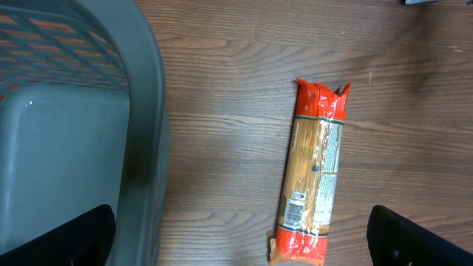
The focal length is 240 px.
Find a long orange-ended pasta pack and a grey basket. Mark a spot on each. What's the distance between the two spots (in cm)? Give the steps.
Long orange-ended pasta pack: pixel (299, 242), depth ≈ 37.7 cm
Grey basket: pixel (84, 122), depth ≈ 36.1 cm
Offset in the image plane ≈ 38.0 cm
Depth offset = 37.7 - 36.1 = 1.6 cm
Total distance = √(offset in the image plane² + depth offset²) = √(38.0² + 1.6²) = 38.0 cm
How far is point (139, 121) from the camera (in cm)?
13.0
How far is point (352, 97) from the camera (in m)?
0.413
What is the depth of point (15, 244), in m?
0.350
